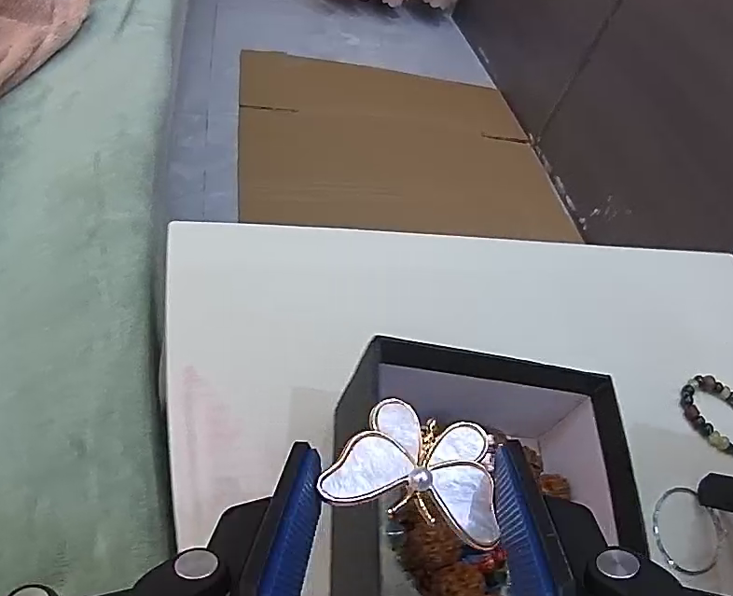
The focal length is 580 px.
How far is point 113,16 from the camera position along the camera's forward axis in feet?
1.366

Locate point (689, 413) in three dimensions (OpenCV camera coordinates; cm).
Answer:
(19.4, 6.9, 30.1)

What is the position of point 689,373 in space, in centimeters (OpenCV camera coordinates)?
(20.7, 4.8, 32.4)

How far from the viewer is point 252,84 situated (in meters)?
1.178

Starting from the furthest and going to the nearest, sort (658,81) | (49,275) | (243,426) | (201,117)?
(201,117) → (658,81) → (49,275) → (243,426)

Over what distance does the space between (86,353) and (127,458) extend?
53mm

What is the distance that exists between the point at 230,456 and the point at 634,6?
3.789 ft

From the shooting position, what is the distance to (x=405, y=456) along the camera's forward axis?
14.0 cm

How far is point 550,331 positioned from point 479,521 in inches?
7.86

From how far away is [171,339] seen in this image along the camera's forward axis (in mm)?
245

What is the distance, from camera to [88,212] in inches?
11.06

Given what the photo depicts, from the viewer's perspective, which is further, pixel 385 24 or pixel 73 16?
pixel 385 24

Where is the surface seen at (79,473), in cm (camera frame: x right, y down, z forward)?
(-11.5, 6.8, 20.0)

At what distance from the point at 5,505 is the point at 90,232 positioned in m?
0.147

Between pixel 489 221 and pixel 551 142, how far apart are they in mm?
327

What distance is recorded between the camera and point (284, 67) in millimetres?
1258

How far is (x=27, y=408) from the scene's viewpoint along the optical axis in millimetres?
208

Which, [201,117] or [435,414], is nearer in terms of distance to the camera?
[435,414]

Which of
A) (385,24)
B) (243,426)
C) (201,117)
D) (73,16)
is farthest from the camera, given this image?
(385,24)

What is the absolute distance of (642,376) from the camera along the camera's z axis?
312 mm

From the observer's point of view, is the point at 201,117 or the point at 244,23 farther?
the point at 244,23

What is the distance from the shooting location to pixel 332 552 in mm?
205

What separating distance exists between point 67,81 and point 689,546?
0.487 meters
